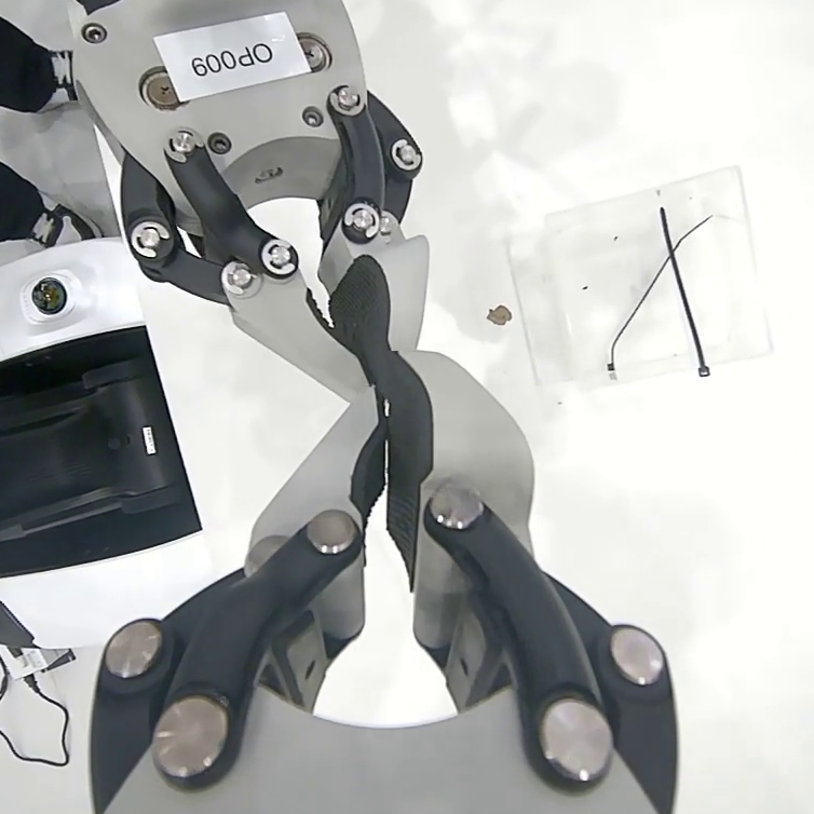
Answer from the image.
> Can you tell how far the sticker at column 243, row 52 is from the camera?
13.4 cm
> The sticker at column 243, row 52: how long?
3.5 cm
